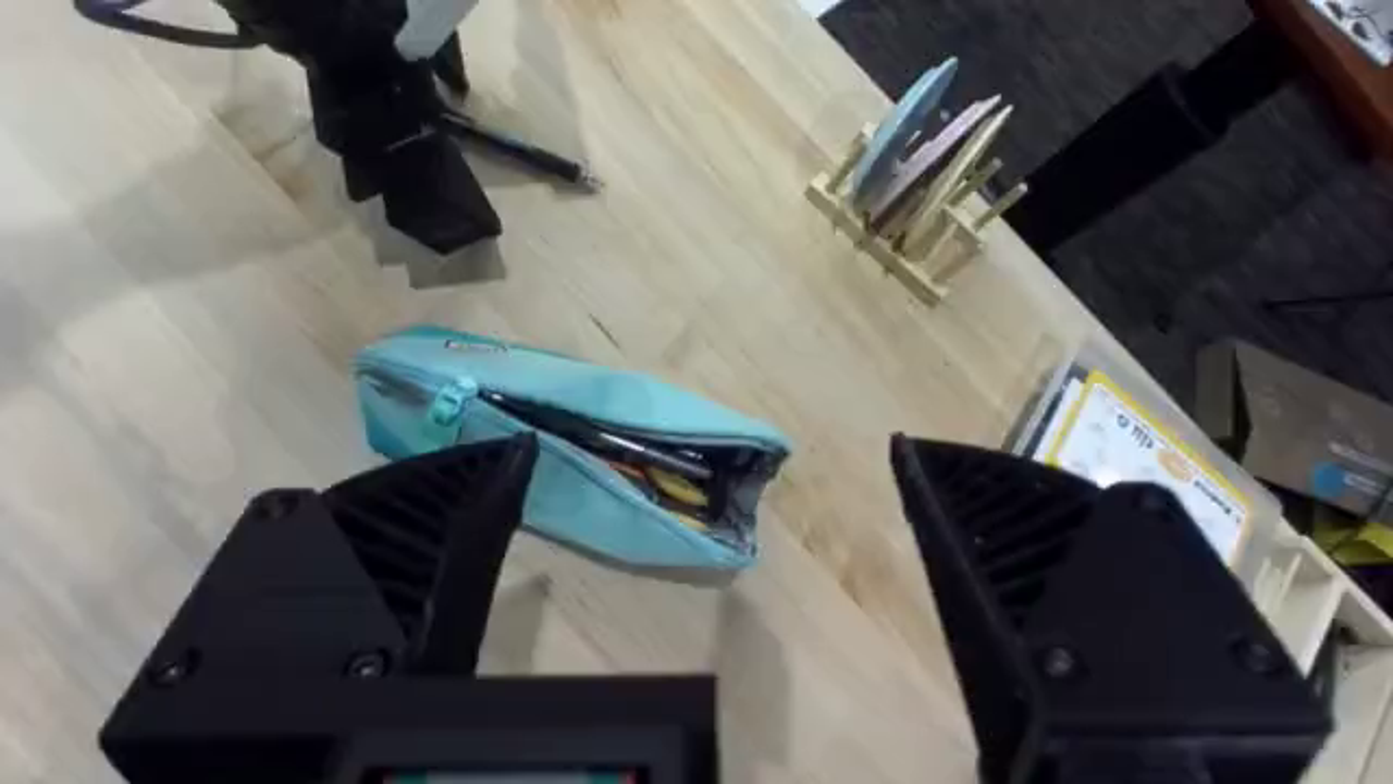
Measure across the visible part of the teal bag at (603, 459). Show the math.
Real size ≈ 22.3 cm
Endpoints: (357, 379), (754, 509)
Size in pixels = √((754 - 357)² + (509 - 379)²) = 418 px
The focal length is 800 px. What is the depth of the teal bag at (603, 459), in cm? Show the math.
Distance from the camera = focal length · real size / size in pixels = 800 · 22.3 / 418 = 42.7 cm
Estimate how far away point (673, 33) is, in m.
0.592
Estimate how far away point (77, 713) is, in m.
0.372
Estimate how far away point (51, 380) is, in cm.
40.8
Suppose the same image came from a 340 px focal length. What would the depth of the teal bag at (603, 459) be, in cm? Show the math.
Distance from the camera = focal length · real size / size in pixels = 340 · 22.3 / 418 = 18.1 cm
